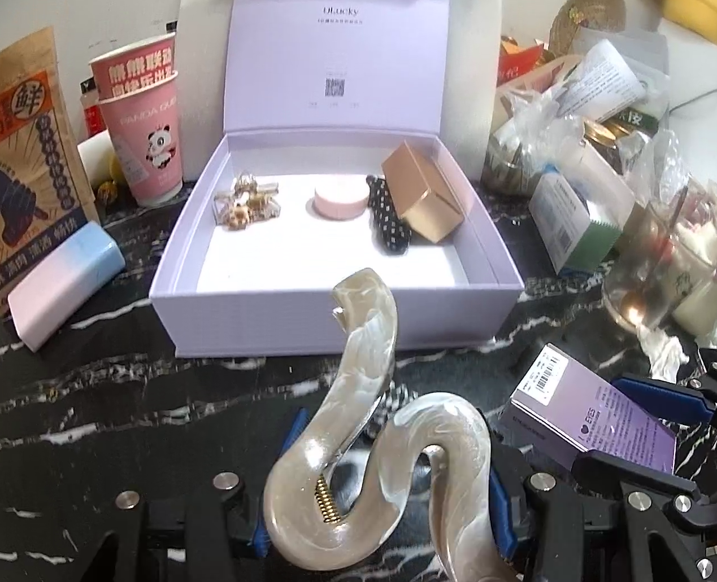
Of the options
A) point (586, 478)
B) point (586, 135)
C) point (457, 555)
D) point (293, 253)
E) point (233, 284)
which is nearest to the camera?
point (457, 555)

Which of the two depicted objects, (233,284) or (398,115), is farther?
(398,115)

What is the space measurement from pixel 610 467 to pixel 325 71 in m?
0.38

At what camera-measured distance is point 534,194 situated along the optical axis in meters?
0.35

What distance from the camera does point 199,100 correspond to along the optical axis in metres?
0.30

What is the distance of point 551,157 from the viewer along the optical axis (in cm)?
30.9

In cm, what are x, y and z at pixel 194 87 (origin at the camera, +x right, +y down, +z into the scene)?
(-17.5, -21.9, 29.1)

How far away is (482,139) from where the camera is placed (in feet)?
1.14

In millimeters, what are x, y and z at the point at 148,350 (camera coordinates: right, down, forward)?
(-150, 38, 211)

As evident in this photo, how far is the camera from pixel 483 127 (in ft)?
1.11

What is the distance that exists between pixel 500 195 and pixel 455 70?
160 mm

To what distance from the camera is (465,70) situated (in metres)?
0.31

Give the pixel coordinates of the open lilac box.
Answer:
(326,314)

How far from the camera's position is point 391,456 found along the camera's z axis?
0.262 feet

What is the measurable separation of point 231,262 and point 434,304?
6.50 inches

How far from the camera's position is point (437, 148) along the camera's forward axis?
0.34 metres

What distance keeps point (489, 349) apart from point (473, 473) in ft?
0.56

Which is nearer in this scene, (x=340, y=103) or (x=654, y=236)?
(x=654, y=236)
